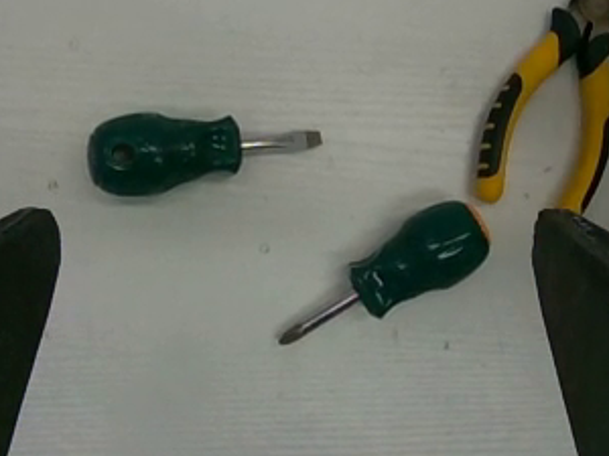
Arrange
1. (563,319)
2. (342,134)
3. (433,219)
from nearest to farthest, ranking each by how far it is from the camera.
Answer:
(563,319) → (433,219) → (342,134)

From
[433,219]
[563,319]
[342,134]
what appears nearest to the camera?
[563,319]

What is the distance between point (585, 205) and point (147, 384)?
8.07 inches

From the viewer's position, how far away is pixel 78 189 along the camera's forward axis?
33.0 centimetres

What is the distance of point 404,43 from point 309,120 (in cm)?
5.6

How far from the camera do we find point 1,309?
12.8 cm

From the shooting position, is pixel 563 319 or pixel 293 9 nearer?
pixel 563 319

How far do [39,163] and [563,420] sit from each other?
25.1cm

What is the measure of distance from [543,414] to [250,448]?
0.421ft

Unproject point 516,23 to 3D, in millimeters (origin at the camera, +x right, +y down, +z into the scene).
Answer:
(98, -94, 355)

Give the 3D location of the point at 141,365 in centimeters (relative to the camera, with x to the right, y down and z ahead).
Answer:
(-6.7, 5.6, 33.4)

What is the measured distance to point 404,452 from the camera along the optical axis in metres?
0.348

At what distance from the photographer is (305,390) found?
1.123ft

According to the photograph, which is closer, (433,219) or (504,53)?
(433,219)

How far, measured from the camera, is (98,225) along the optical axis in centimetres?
33.1

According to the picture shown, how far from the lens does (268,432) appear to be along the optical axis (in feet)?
1.117

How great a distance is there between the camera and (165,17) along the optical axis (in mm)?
335

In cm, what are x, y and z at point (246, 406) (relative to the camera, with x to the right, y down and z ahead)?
(-2.4, 7.3, 33.9)

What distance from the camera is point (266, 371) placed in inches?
13.39

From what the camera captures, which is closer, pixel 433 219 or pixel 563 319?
pixel 563 319

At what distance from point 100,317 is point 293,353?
0.266 feet

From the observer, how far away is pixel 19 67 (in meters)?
0.327

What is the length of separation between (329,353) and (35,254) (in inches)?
8.47
